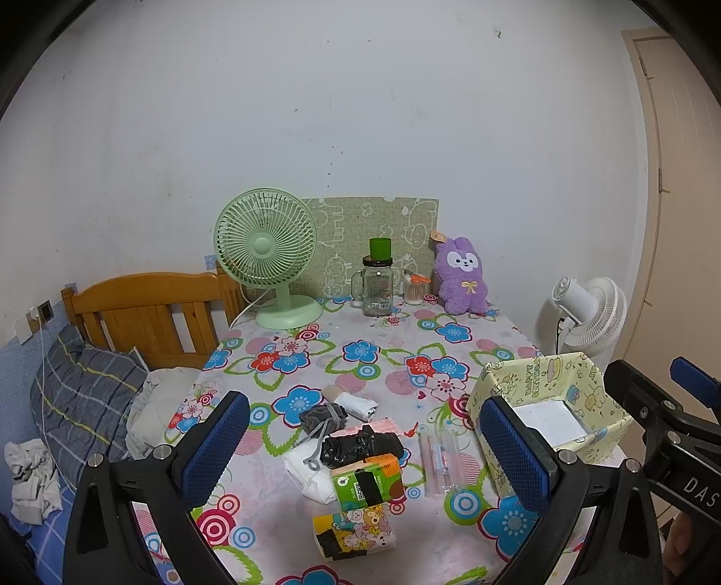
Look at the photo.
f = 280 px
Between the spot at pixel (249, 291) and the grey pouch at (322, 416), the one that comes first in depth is the grey pouch at (322, 416).
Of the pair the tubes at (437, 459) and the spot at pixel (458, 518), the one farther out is the tubes at (437, 459).
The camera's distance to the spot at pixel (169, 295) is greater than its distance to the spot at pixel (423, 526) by 50 cm.
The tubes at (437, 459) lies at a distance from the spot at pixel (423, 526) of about 10 cm.
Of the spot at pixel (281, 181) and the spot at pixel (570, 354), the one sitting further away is the spot at pixel (281, 181).
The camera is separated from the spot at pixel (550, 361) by 33 cm.
